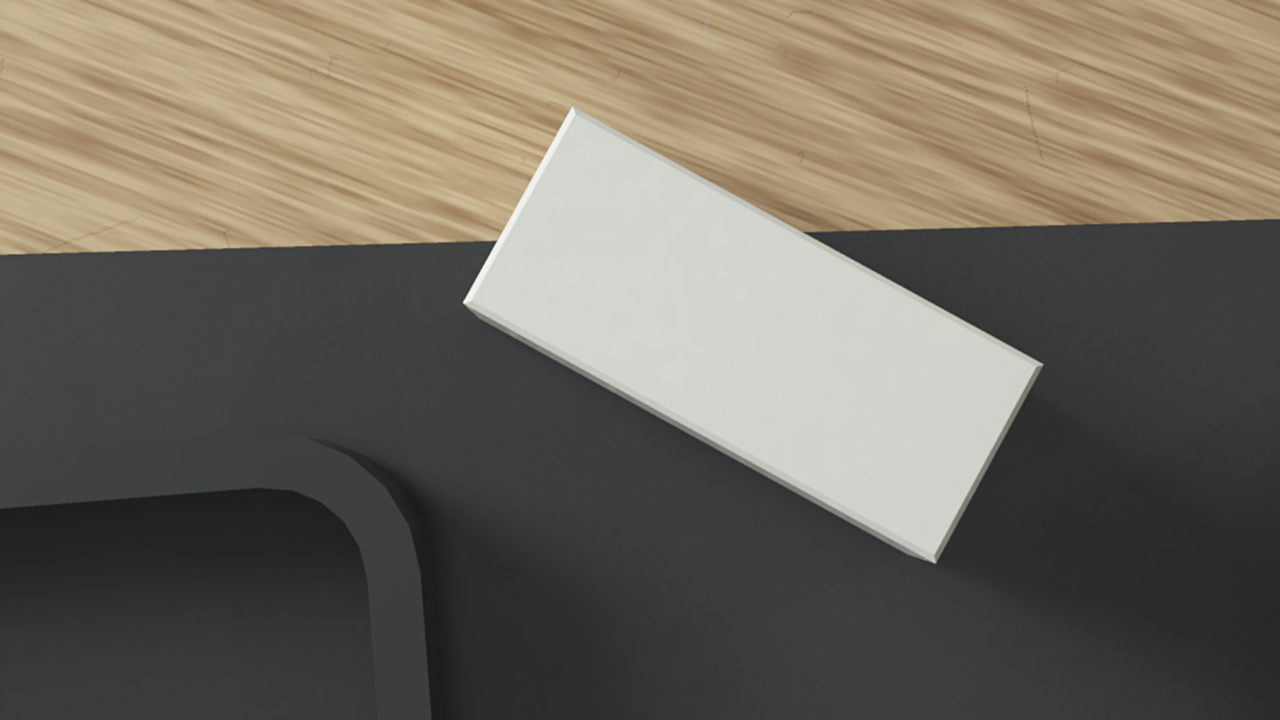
Depth reading at the surface at (x=613, y=254)? The surface at (x=613, y=254) sits about 0.28 metres away.
What's the range from the camera to the box seen at (x=752, y=336)? Close to 0.28 metres.
How far off is the surface at (x=550, y=213) from whoever took this picture? Its depth is about 0.28 metres.
Judge whether the surface at (x=1054, y=179) lies more than 0.46 metres away from the camera. True or false? False
How far from the box seen at (x=752, y=336) is the surface at (x=193, y=640)? It's about 0.09 metres.
How far off is the surface at (x=391, y=542) from the surface at (x=1, y=331)? ~0.07 metres
Guess how far the surface at (x=193, y=640) is from the lens. That's 0.30 metres.
How far is the surface at (x=1, y=331) from me, looking through this camera? It's roughly 0.30 metres from the lens.
